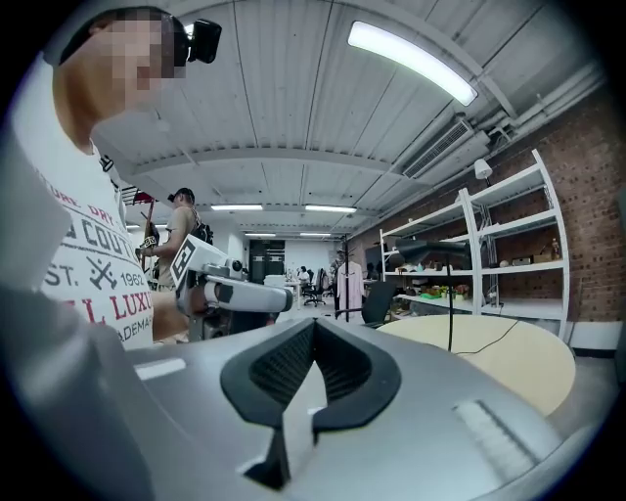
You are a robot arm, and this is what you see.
Which of these is closer to the viewer: pixel (x=445, y=191) or pixel (x=251, y=247)?
A) pixel (x=445, y=191)
B) pixel (x=251, y=247)
=> A
Work out whether pixel (x=344, y=157) or pixel (x=317, y=113) is the more distant one.
A) pixel (x=344, y=157)
B) pixel (x=317, y=113)
=> A
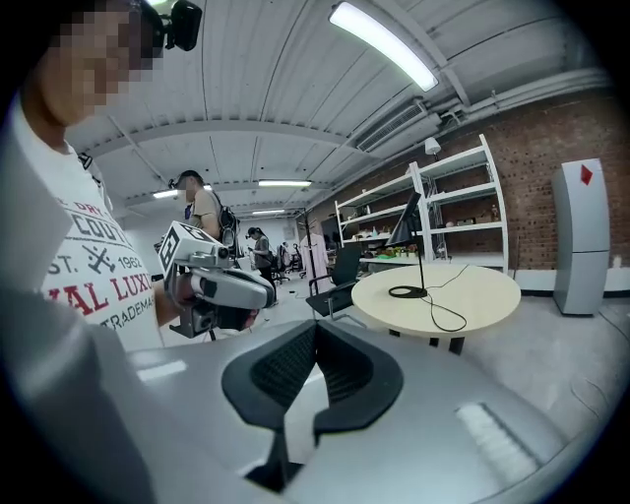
Which of these is closer to the viewer: pixel (x=409, y=186) or pixel (x=254, y=189)?
A) pixel (x=254, y=189)
B) pixel (x=409, y=186)
=> B
Work out whether pixel (x=286, y=241) or pixel (x=359, y=283) is the more distant one.
A) pixel (x=286, y=241)
B) pixel (x=359, y=283)
=> A
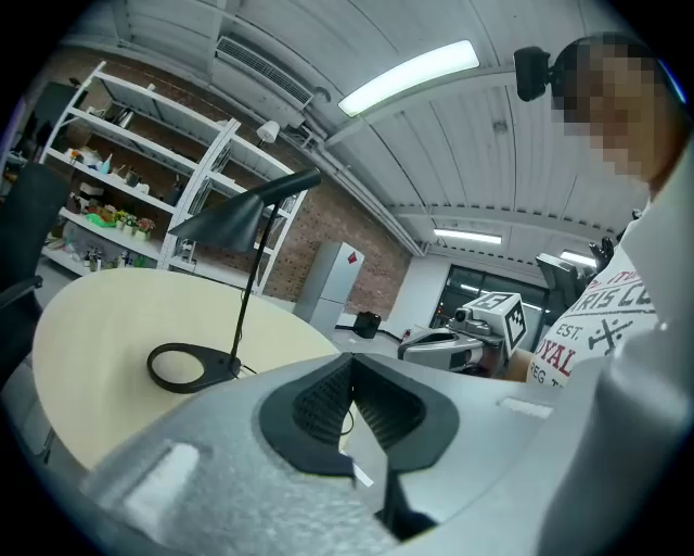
Which of these is closer to the viewer: pixel (x=229, y=343) or pixel (x=424, y=251)?
A) pixel (x=424, y=251)
B) pixel (x=229, y=343)
=> B
Work out whether pixel (x=275, y=251) or pixel (x=310, y=285) is the more distant one.
A) pixel (x=275, y=251)
B) pixel (x=310, y=285)
=> B
